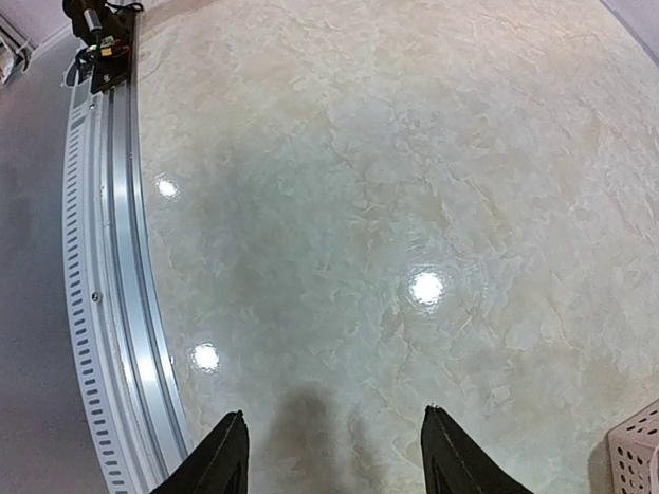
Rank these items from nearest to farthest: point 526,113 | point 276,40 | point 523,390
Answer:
point 523,390 → point 526,113 → point 276,40

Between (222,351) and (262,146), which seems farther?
(262,146)

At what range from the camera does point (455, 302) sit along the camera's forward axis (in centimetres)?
28.4

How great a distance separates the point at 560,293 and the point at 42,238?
58.0cm

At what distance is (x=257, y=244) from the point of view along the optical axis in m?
0.320

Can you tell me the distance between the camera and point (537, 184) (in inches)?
11.86

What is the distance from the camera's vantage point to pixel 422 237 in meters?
0.303

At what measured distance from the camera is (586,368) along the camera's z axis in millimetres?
250

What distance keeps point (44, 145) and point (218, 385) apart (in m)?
0.444

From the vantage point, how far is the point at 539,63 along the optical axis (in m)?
0.338

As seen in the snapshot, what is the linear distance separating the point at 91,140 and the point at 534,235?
0.526 meters

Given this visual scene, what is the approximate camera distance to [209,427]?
0.919 feet

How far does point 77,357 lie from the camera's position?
1.024ft

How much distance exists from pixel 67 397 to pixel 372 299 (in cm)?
34.8

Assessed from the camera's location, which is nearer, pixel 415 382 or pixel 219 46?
pixel 415 382

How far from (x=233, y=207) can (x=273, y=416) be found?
0.632ft

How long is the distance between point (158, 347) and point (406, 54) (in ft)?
1.317

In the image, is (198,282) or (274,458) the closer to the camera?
(274,458)

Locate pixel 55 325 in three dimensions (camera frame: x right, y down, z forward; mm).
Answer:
(-316, 91, 326)

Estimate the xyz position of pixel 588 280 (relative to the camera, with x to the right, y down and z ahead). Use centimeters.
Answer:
(23.7, 3.1, 27.0)

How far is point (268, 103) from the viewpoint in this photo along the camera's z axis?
0.363 metres

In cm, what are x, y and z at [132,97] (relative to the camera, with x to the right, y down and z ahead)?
(-26.0, -19.7, 40.1)

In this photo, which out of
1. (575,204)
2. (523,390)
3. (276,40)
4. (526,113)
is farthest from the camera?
(276,40)
